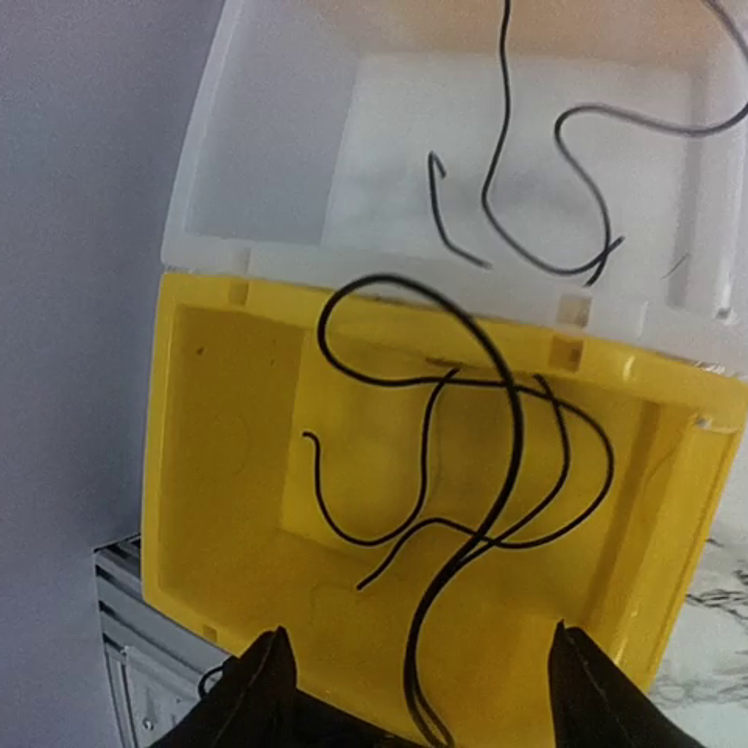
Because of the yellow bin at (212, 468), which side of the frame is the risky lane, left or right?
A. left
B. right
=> A
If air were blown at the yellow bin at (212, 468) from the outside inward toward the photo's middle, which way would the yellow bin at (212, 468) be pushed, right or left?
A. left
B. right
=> B
